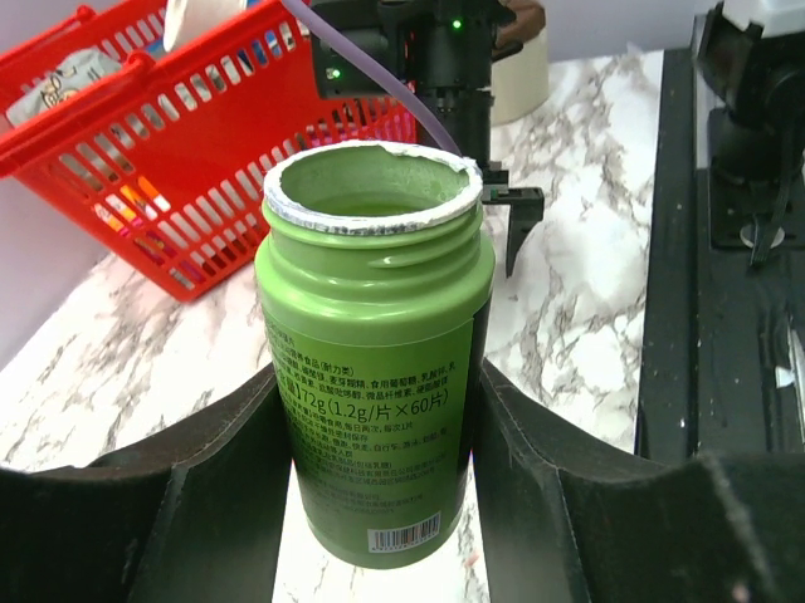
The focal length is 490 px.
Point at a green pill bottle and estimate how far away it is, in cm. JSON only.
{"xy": [375, 260], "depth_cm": 8.2}
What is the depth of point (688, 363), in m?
0.366
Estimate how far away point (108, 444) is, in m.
0.476
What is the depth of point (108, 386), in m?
0.527
